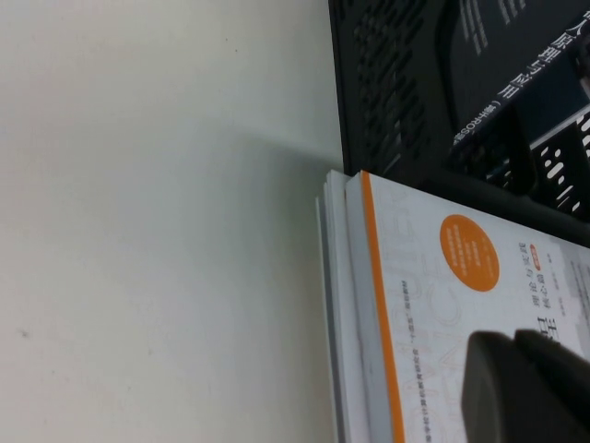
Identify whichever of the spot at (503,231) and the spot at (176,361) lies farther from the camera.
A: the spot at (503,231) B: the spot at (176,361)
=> A
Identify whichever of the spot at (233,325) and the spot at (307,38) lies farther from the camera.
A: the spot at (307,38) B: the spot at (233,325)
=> A
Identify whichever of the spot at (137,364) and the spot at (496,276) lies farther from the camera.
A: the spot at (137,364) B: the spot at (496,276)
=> B
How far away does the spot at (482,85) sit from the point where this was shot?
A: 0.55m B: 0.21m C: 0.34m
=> C
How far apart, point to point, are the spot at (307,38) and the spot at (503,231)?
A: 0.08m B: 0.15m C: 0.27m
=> C
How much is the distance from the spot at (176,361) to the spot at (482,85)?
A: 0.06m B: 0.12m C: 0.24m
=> C
